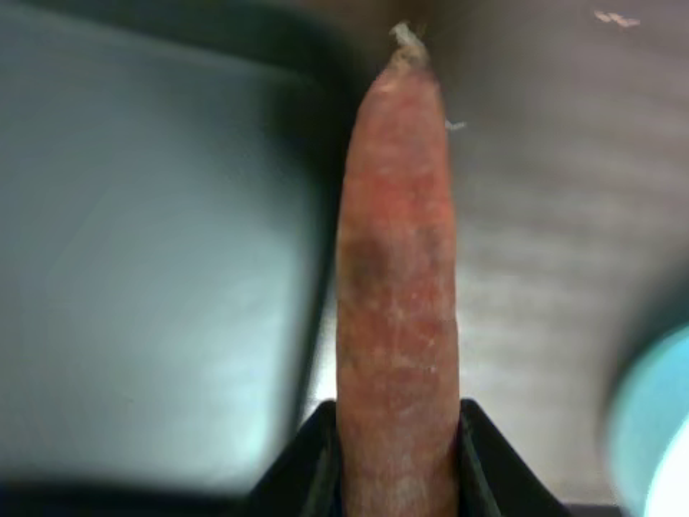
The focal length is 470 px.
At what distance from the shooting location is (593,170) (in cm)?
16.1

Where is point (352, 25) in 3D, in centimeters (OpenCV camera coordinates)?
(0.3, -7.3, 14.6)

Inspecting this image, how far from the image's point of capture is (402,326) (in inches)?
3.13

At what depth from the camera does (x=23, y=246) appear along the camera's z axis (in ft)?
0.50

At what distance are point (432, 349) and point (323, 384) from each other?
0.10 metres

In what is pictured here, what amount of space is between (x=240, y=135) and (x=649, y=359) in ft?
0.57

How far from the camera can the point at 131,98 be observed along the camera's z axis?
0.15 meters

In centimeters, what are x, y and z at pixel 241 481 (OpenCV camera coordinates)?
(-3.8, 8.4, 17.9)

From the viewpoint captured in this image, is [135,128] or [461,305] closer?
[135,128]

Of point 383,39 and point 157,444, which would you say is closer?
point 383,39

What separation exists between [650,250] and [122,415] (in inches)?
8.03

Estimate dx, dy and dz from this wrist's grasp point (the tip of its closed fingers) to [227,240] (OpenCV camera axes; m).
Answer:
(-0.046, -0.040, 0.063)

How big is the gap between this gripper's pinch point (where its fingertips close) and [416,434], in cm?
2.0

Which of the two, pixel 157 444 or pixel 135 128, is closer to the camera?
pixel 135 128

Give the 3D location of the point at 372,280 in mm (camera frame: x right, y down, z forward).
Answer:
(5, 4, 82)

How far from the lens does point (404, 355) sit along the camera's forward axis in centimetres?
7.8

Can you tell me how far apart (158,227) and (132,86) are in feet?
0.14

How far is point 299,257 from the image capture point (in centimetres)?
16.1

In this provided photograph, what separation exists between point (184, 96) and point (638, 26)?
0.15 meters

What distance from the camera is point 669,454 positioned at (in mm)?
143

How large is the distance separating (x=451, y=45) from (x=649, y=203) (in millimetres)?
96

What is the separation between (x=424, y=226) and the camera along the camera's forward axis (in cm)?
8.3

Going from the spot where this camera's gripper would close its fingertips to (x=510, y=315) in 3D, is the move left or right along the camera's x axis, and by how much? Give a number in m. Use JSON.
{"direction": "right", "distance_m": 0.054}

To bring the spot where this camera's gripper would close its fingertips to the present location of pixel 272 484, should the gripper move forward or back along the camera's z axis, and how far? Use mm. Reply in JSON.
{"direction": "back", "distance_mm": 32}

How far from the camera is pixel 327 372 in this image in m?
0.17
